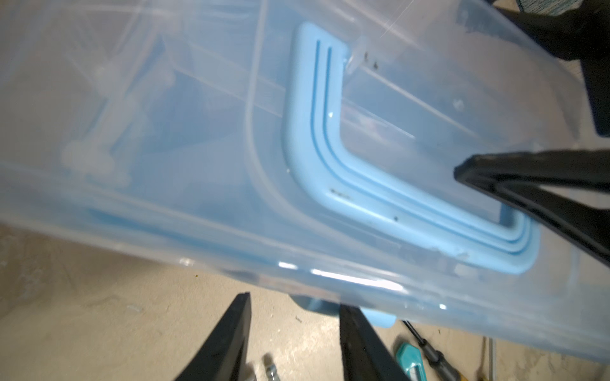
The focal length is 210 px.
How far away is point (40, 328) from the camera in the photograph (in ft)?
0.416

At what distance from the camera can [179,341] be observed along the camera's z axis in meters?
0.147

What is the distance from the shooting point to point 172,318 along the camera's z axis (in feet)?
0.484

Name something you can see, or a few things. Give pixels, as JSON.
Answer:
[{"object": "blue latch", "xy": [379, 318]}]

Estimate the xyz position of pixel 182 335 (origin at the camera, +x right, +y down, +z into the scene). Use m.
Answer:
(-0.077, 0.099, 0.148)

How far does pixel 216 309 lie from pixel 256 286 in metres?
0.032

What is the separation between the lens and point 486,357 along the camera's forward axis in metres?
0.232

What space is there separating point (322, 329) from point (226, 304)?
0.083m

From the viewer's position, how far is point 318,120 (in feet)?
0.248

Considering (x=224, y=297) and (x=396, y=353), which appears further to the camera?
(x=396, y=353)

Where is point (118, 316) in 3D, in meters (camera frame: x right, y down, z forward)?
(-0.113, 0.081, 0.139)

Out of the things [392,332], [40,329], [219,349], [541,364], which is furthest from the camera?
[541,364]

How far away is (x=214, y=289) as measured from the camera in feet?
0.520

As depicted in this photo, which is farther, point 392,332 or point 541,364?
point 541,364

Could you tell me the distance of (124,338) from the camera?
138 millimetres

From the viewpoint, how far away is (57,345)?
0.128 m

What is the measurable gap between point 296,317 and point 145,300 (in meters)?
0.110

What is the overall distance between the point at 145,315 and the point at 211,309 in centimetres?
4.2
